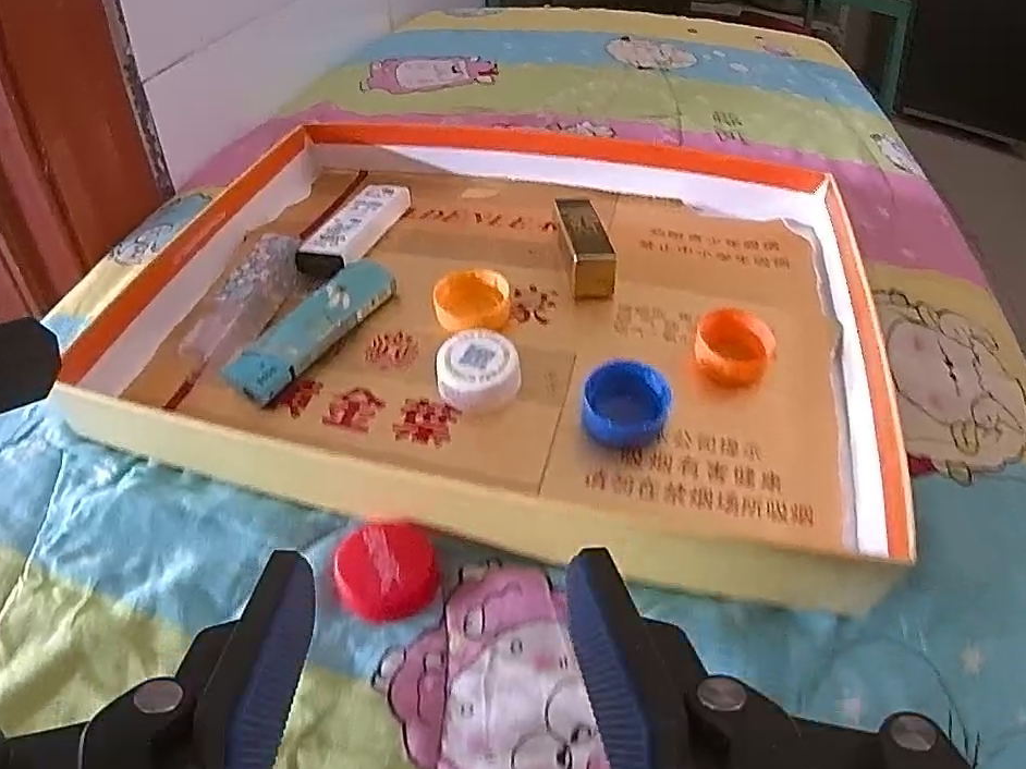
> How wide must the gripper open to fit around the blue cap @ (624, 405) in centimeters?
3.1 centimeters
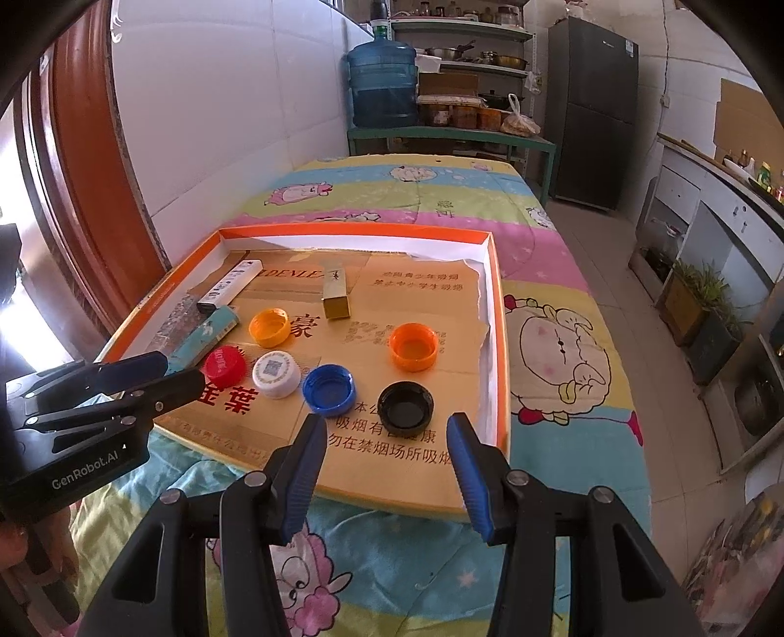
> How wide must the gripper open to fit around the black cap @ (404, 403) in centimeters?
3.0 centimeters
